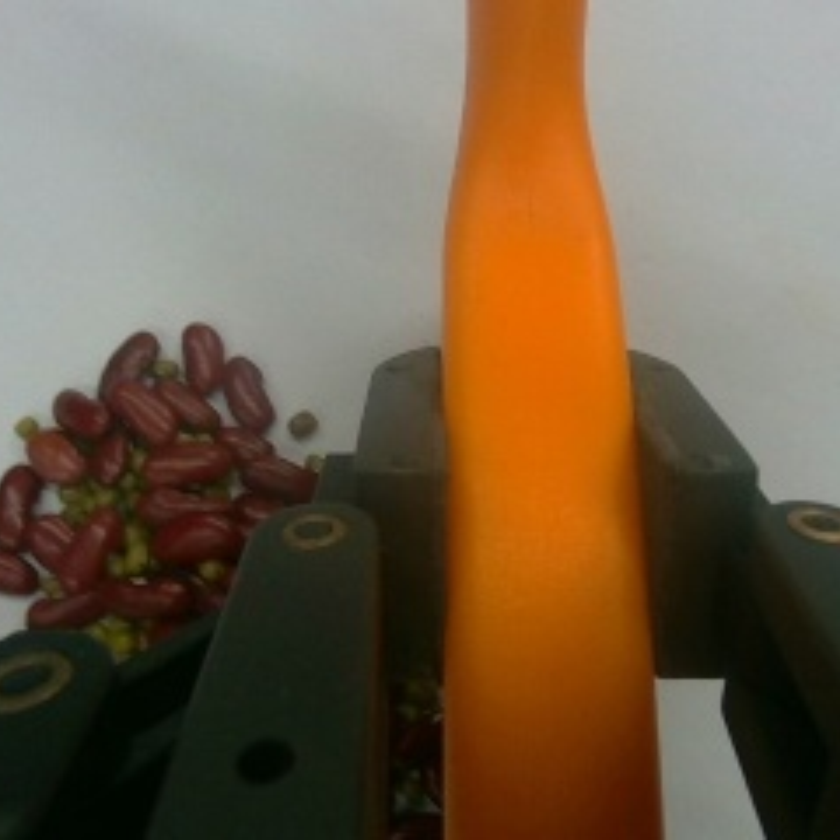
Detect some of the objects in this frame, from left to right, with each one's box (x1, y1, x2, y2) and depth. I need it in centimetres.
1. red kidney bean: [24, 592, 105, 630], 13.3 cm
2. red kidney bean: [24, 430, 88, 483], 14.1 cm
3. red kidney bean: [24, 514, 74, 574], 13.8 cm
4. red kidney bean: [52, 388, 112, 441], 14.4 cm
5. red kidney bean: [60, 508, 122, 595], 13.5 cm
6. red kidney bean: [88, 430, 130, 486], 14.1 cm
7. red kidney bean: [98, 332, 161, 399], 14.9 cm
8. red kidney bean: [102, 578, 192, 620], 13.3 cm
9. red kidney bean: [108, 382, 178, 444], 14.4 cm
10. red kidney bean: [136, 486, 231, 528], 13.8 cm
11. red kidney bean: [140, 441, 234, 486], 14.0 cm
12. red kidney bean: [150, 511, 242, 564], 13.6 cm
13. red kidney bean: [154, 382, 224, 434], 14.6 cm
14. red kidney bean: [182, 322, 224, 396], 15.1 cm
15. red kidney bean: [214, 427, 276, 462], 14.6 cm
16. red kidney bean: [224, 357, 276, 434], 14.9 cm
17. red kidney bean: [242, 455, 318, 504], 14.5 cm

